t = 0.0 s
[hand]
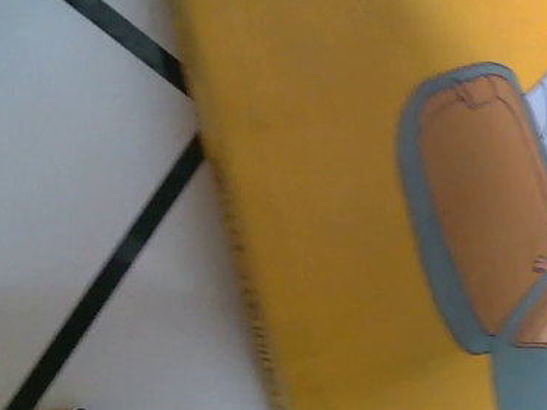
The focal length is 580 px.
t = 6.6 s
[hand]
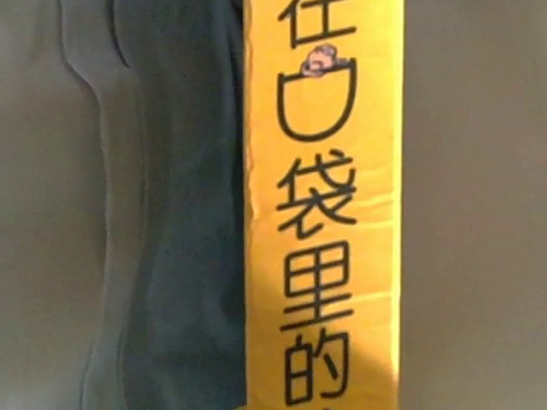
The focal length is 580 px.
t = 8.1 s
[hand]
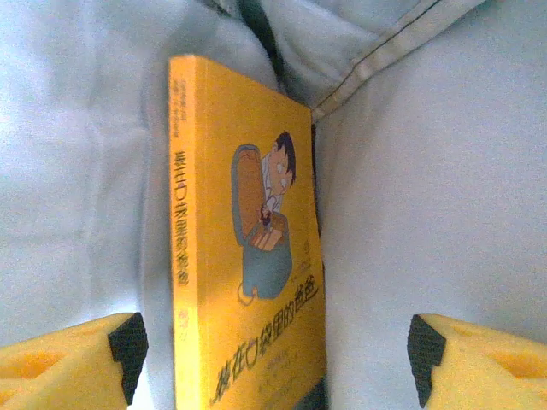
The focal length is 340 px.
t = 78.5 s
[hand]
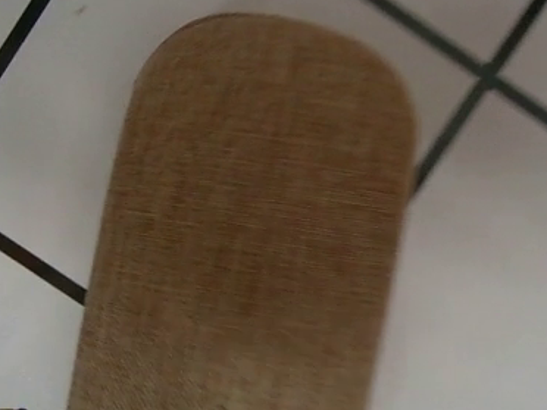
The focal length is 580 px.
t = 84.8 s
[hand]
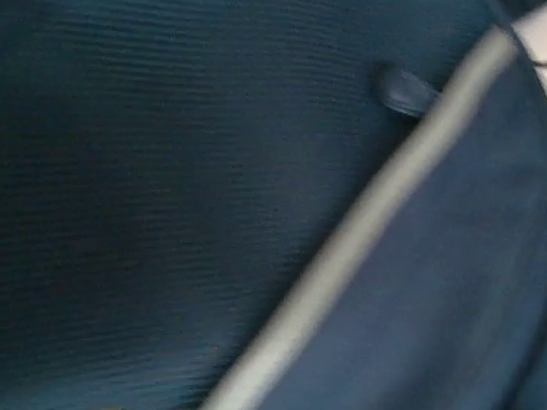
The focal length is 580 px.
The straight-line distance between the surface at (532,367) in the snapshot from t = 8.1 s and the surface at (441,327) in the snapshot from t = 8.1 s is 18 mm.
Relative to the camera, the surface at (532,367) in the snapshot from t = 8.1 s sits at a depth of 69 mm.
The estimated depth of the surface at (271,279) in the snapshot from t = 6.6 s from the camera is 56 mm.
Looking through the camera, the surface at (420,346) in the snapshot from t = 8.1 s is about 88 mm away.
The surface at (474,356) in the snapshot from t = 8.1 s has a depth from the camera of 67 mm.
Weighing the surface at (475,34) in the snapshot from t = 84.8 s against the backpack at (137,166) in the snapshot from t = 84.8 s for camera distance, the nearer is the backpack at (137,166) in the snapshot from t = 84.8 s.
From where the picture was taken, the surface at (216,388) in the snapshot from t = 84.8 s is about 152 mm away.
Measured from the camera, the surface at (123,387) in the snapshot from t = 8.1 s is 82 mm away.
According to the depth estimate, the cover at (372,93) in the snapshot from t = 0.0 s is 98 mm from the camera.
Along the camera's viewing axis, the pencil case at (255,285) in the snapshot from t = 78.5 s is 114 mm out.
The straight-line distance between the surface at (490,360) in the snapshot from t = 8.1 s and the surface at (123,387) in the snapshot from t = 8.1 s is 82 mm.
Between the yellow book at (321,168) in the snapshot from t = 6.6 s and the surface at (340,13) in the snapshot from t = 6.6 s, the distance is 15 mm.
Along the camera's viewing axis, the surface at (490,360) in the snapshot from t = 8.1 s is 66 mm out.
